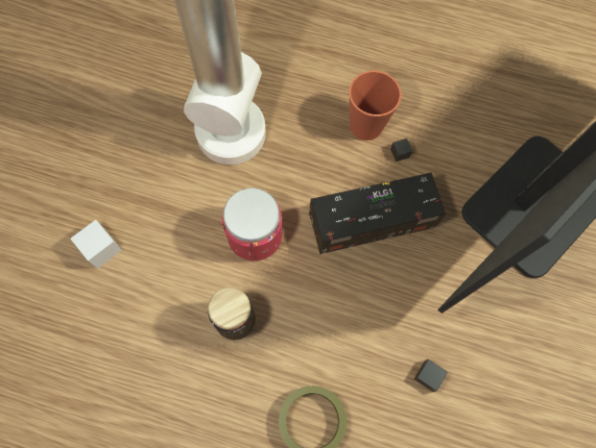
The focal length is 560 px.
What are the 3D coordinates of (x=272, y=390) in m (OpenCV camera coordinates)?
(-0.038, 0.248, 0.833)

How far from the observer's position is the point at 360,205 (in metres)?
0.862

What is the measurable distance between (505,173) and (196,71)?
21.24 inches

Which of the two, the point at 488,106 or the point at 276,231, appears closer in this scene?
the point at 276,231

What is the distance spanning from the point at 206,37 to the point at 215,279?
1.244 ft

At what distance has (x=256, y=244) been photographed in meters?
0.816

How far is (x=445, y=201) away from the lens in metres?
0.938

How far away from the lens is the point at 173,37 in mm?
1034

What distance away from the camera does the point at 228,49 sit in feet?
2.319

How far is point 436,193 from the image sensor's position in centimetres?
87.1

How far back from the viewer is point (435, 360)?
852 mm

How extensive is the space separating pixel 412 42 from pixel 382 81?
0.608ft

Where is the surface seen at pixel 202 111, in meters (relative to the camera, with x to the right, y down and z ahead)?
(-0.139, -0.164, 0.814)

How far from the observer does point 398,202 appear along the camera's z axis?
0.864 meters

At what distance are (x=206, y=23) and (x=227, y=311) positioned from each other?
369mm
